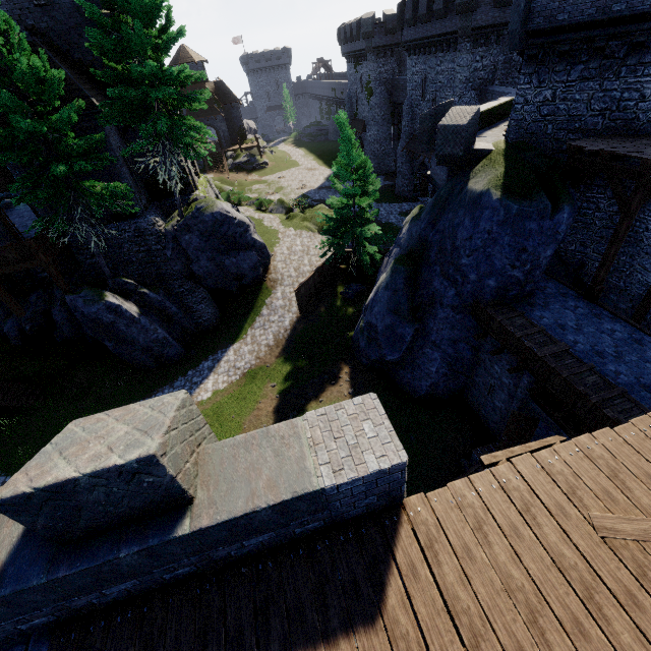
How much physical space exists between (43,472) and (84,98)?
21.3 metres

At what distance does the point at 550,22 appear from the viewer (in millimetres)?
10922

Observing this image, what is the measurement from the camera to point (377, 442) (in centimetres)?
372

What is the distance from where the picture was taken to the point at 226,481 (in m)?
3.56

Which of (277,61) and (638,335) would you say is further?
(277,61)

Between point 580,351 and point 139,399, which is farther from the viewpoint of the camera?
point 139,399

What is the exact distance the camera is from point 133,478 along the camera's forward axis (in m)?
2.93

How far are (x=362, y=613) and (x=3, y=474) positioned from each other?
868 inches

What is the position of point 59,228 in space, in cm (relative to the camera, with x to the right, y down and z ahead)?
(-1290, -471, 1578)

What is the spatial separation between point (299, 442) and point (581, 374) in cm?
1024

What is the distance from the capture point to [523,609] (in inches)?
127

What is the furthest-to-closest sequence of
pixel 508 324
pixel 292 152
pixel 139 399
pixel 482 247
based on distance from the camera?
1. pixel 292 152
2. pixel 139 399
3. pixel 482 247
4. pixel 508 324

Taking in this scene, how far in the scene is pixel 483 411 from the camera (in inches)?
599

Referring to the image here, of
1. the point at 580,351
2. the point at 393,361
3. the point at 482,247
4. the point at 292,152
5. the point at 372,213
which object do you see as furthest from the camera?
the point at 292,152

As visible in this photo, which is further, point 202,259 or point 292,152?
point 292,152

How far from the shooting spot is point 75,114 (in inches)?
571

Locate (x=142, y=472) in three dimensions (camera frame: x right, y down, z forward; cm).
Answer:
(-163, 131, 291)

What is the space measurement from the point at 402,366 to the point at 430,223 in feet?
24.6

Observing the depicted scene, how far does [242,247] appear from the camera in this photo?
22.2 metres

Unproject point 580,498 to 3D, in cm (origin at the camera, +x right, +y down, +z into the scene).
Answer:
(305, 208, 390)

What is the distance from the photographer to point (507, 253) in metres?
12.5

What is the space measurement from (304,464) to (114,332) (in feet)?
66.2

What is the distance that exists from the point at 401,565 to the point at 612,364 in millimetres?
10515
